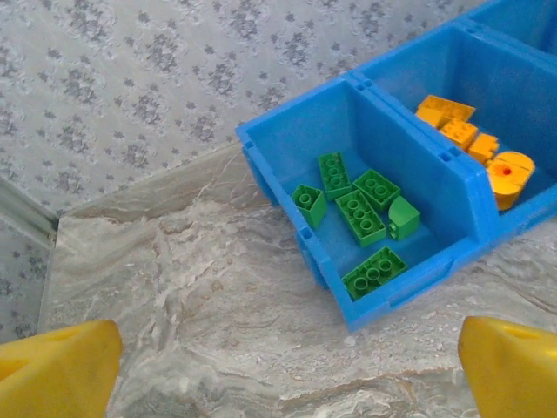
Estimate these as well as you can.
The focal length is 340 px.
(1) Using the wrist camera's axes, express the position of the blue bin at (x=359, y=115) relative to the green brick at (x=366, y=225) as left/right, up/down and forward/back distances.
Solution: 0.5 cm left, then 13.2 cm up, then 1.8 cm forward
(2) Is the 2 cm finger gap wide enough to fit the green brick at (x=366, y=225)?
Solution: no
